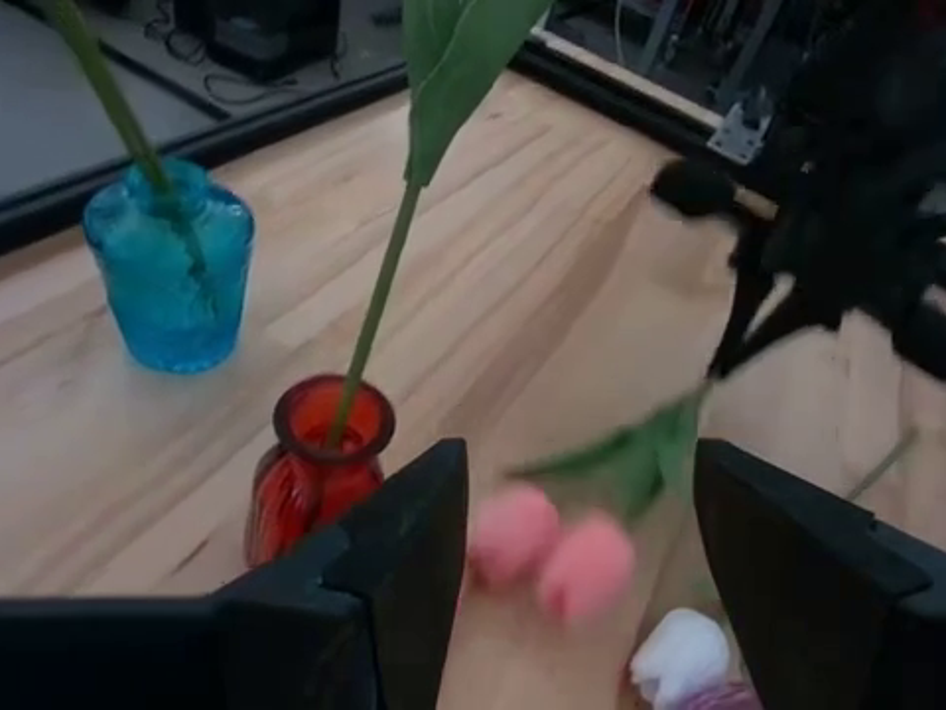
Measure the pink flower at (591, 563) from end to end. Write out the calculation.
True size ~ 5.7 cm
Endpoints: (554, 613), (620, 525)
Size in pixels = sqrt((620 - 554)**2 + (613 - 525)**2) = 110 px
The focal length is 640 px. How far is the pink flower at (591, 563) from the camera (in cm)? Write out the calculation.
Depth = focal length * true size / size in pixels = 640 * 5.7 / 110 = 33.2 cm
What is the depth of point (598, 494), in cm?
35.5
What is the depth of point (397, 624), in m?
0.067
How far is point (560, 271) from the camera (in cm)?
49.2
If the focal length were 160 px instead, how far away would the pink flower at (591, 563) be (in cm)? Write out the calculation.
Depth = focal length * true size / size in pixels = 160 * 5.7 / 110 = 8.3 cm
